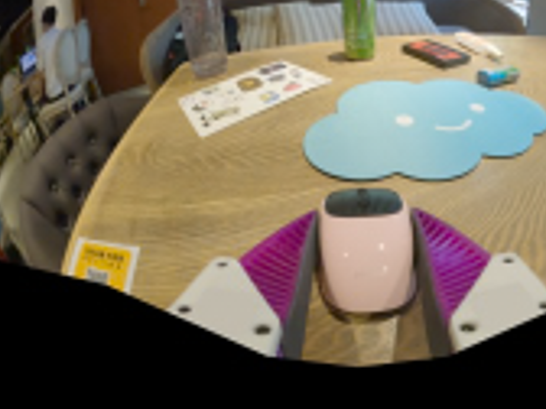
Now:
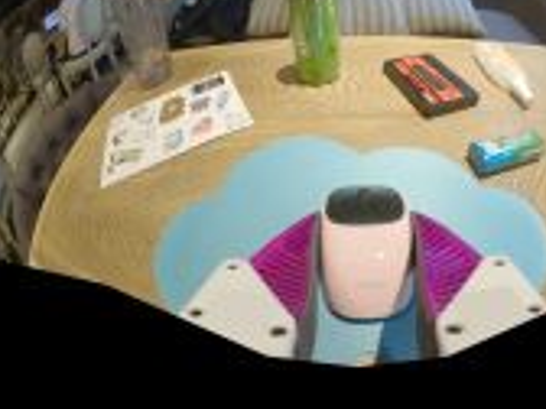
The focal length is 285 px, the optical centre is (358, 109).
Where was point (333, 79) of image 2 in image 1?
[372, 57]
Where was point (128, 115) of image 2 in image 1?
[198, 94]
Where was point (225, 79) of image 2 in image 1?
[286, 64]
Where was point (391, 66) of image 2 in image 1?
[408, 47]
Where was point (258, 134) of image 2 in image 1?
[341, 85]
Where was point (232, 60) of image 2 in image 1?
[280, 55]
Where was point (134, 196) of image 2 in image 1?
[253, 131]
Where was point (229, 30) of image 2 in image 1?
hidden
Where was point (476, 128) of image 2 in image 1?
[474, 71]
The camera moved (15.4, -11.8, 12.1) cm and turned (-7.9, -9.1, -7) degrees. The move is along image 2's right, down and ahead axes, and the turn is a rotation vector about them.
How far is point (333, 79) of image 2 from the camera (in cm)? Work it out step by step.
Match in image 1: (372, 57)
Lens distortion: small
Corrected for the turn = (372, 57) rotated by (7.9, 9.1, 7) degrees = (429, 18)
Parallax in x = 429 - 333 = 96 px
Pixels from centre = 429 - 358 = 71 px
Depth = (focal length * move right - pixels from centre * move ahead) / parallax = (285 * 15.4 - 71 * 12.1) / 96 = (4389 - 859.1) / 96 = 3529.9 / 96 = 36.8 cm
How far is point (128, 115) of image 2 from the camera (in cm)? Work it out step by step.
Match in image 1: (198, 94)
Lens distortion: too large to triangulate
Depth by eye: about 31.2 cm
